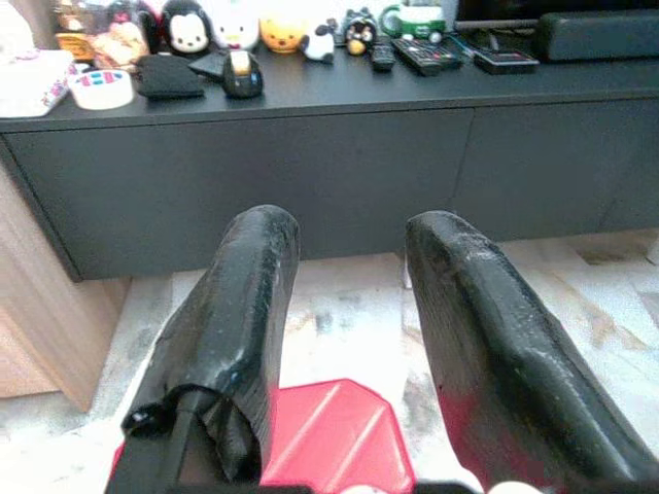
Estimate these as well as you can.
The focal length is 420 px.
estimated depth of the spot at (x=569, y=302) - 43 inches
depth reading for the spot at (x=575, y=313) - 42 inches
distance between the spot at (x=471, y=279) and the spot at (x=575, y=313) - 47 inches
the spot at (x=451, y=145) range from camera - 31 inches
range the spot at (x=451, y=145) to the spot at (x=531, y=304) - 31 inches
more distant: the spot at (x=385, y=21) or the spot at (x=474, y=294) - the spot at (x=385, y=21)
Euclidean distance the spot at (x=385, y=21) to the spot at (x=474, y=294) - 42 inches
